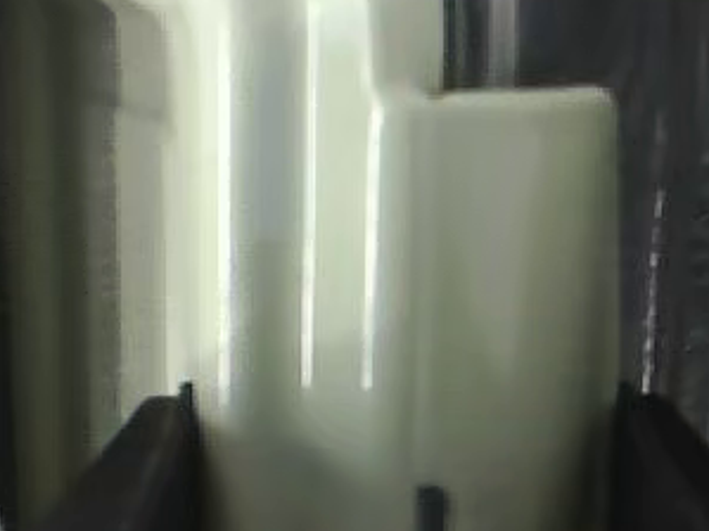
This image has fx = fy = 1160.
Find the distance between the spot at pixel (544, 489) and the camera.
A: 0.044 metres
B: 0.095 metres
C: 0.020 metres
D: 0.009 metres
B
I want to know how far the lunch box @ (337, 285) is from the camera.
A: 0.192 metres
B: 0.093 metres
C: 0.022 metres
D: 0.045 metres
B
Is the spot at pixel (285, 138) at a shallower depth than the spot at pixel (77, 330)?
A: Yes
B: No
A
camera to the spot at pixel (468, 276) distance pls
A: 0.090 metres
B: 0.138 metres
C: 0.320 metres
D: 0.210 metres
A
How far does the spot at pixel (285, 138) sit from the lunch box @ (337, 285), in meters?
0.013 metres
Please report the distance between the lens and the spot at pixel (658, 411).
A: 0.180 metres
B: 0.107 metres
B
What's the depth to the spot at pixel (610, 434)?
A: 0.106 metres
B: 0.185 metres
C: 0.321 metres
A
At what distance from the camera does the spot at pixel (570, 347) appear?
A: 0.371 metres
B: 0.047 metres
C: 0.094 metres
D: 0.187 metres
C
